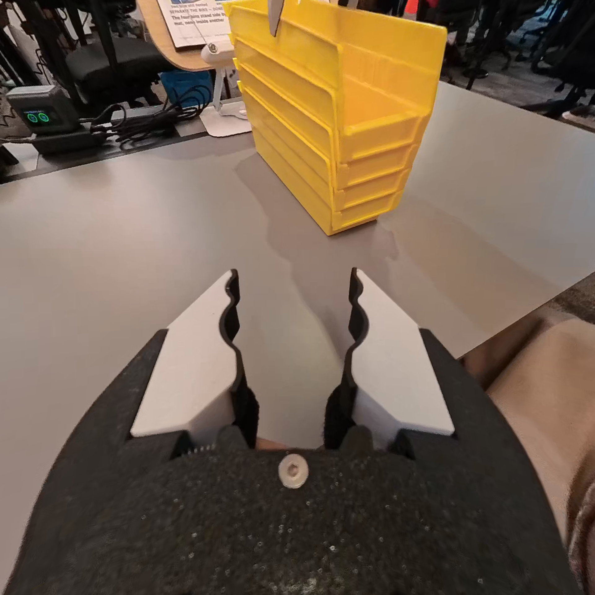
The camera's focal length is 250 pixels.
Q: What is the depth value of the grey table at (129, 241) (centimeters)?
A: ~32.9 cm.
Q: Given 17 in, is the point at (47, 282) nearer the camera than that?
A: Yes.
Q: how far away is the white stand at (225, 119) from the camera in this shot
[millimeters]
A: ~544 mm.
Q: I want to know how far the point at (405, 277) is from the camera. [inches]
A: ~11.2 in.
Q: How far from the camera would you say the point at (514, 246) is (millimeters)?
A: ~309 mm.
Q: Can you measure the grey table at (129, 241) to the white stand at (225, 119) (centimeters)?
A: ~38.7 cm.
